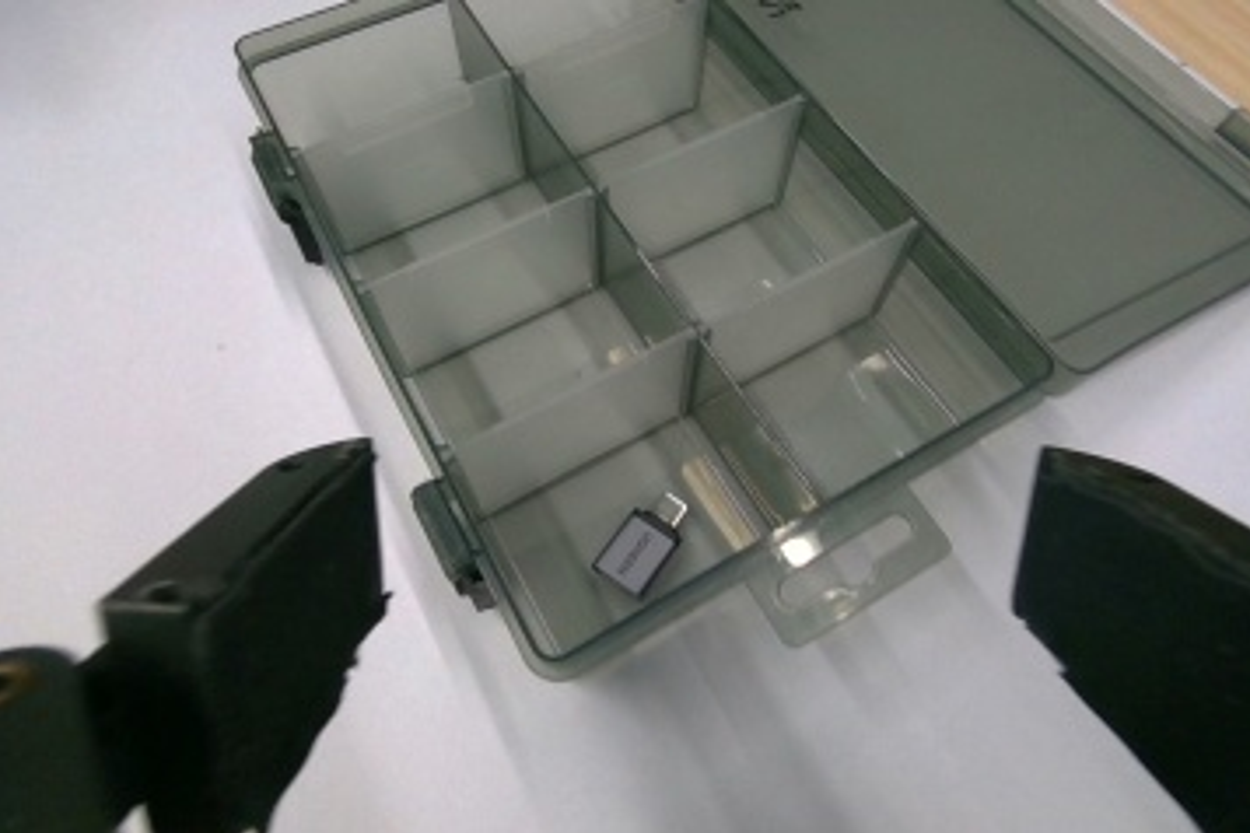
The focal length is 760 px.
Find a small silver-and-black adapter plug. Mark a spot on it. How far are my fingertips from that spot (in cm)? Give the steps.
Where the fingertips would meet: pixel (682, 464), depth ≈ 11.2 cm
Small silver-and-black adapter plug: pixel (642, 547), depth ≈ 18.5 cm
Forward = object depth − fingertip depth = 18.5 − 11.2 = 7.3 cm
Right of the fingertips ≈ -0.4 cm
Down from the fingertips ≈ 2.5 cm
Total distance = √(forward² + right² + down²) = √(7.3² + (-0.4)² + 2.5²) = 7.7 cm
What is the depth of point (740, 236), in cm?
23.3
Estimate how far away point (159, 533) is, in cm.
19.6
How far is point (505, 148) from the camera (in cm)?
22.8
